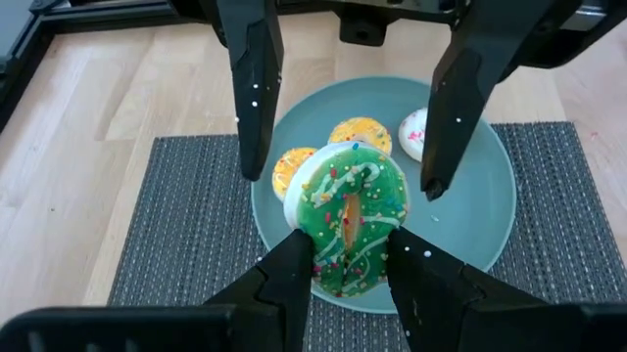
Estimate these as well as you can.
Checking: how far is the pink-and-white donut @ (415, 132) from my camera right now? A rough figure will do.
about 24 cm
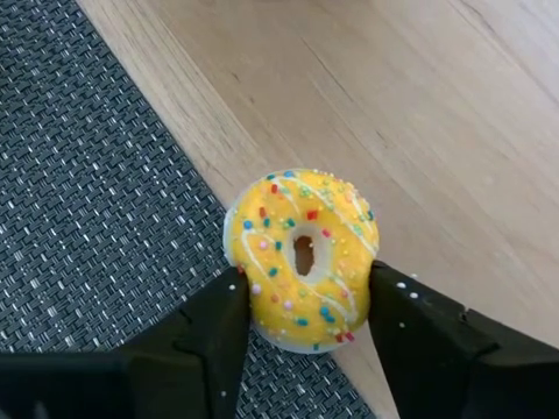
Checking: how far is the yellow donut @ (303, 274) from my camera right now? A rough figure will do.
about 10 cm
